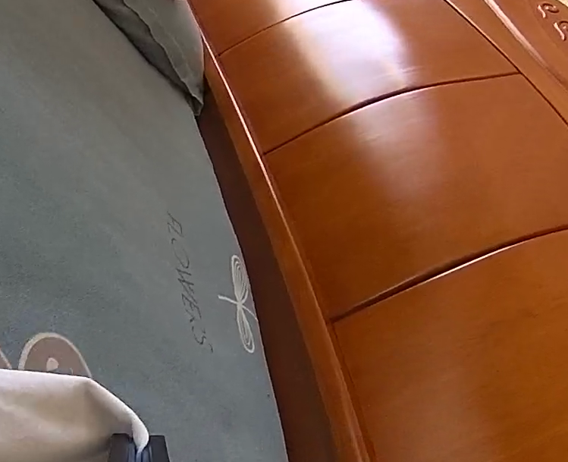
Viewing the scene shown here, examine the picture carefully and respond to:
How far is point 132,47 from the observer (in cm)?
71.6

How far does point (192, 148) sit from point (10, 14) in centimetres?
32.3

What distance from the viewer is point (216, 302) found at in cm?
50.7

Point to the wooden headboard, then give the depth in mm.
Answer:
(498,252), 569 mm

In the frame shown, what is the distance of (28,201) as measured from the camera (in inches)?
11.85

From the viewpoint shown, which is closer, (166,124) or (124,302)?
(124,302)

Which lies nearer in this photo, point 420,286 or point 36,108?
point 36,108

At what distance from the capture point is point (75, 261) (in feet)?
1.046

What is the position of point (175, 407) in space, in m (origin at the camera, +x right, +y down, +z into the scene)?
(-0.068, 0.113, 0.344)

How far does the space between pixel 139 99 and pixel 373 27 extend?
0.425 meters

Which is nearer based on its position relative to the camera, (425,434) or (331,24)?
(425,434)

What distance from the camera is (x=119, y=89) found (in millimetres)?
565

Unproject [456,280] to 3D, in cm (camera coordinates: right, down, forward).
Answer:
(17.8, 4.4, 56.0)

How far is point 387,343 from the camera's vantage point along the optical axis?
1.772 feet

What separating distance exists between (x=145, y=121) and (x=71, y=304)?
0.329 m

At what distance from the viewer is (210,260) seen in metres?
0.541

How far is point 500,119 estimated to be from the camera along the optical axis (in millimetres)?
688

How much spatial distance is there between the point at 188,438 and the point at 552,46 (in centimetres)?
79.0
